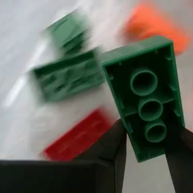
the spot at pixel (139,146) vs the spot at pixel (14,90) nearer = the spot at pixel (139,146)
the spot at pixel (185,90) z distance from camera = 7.6 inches
measured depth of the spot at pixel (117,35) = 7.4 inches
depth of the spot at pixel (91,65) = 6.5 inches
the spot at pixel (23,40) depth estimate = 7.0 inches
